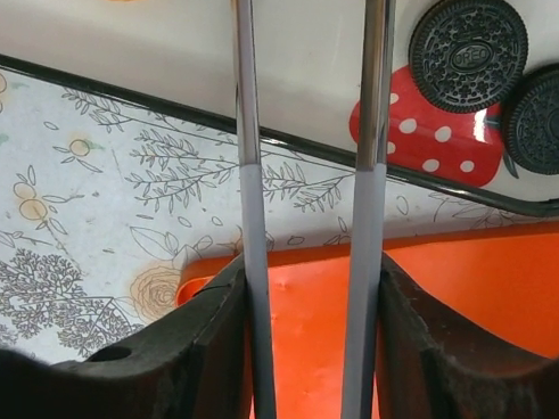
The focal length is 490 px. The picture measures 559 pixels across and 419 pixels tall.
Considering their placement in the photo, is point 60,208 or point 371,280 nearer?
point 371,280

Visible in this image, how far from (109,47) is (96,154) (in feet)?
0.16

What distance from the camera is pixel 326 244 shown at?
246 millimetres

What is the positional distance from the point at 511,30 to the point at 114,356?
0.18 m

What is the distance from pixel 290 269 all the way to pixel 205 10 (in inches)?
5.01

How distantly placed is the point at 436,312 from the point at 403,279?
22 mm

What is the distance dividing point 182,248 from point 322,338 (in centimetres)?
9.1

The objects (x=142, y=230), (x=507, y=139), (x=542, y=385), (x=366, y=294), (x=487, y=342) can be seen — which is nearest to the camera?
(x=542, y=385)

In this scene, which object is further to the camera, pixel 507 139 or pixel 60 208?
pixel 60 208

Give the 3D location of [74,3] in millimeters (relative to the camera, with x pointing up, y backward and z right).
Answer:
(81, -197, -80)

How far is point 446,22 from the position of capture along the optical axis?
0.590ft

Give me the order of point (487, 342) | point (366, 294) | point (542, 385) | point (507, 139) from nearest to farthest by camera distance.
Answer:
point (542, 385)
point (487, 342)
point (366, 294)
point (507, 139)

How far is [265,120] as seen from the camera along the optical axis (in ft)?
0.71

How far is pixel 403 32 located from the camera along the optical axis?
0.20m

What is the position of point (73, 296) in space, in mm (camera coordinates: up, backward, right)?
(-45, -266, -107)

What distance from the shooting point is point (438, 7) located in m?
0.18

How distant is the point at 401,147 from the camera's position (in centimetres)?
21.5

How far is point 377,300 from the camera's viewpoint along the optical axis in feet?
0.40

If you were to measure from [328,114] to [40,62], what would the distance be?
4.77 inches

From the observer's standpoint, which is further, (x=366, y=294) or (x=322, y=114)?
(x=322, y=114)

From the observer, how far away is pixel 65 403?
0.144ft

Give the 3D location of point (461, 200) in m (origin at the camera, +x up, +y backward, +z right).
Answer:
(0.004, -0.232, 0.088)

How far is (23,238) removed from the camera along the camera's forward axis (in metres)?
0.25
